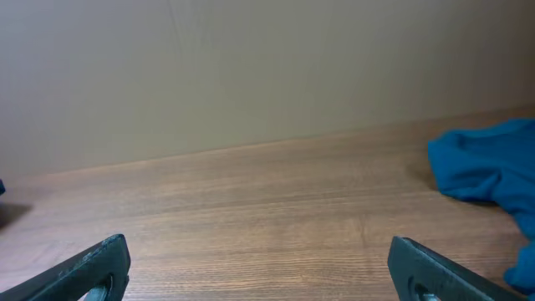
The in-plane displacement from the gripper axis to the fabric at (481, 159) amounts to 0.277 meters to the right and 0.083 meters down.
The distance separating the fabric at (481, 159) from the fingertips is 0.375 meters.
